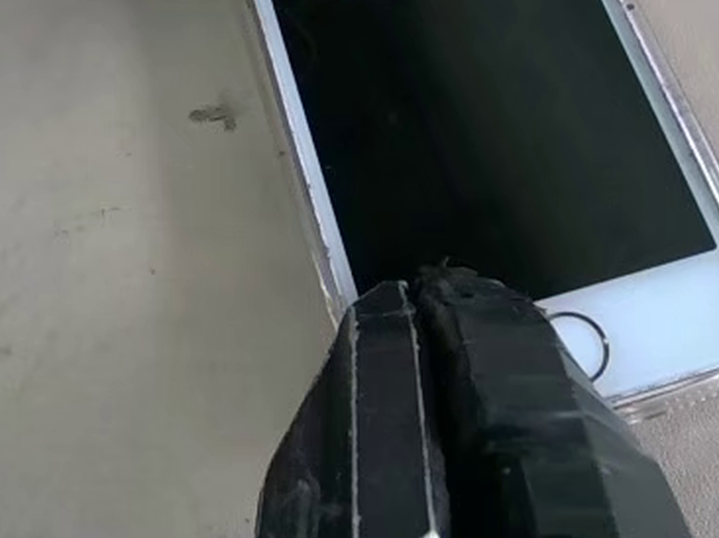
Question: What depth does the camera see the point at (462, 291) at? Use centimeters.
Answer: 8.7

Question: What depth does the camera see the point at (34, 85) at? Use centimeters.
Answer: 13.1

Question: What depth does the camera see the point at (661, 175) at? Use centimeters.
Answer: 10.8

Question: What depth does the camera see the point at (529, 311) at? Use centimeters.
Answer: 8.1

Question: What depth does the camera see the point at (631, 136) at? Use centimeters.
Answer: 11.0

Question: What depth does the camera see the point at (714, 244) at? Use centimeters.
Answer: 10.4

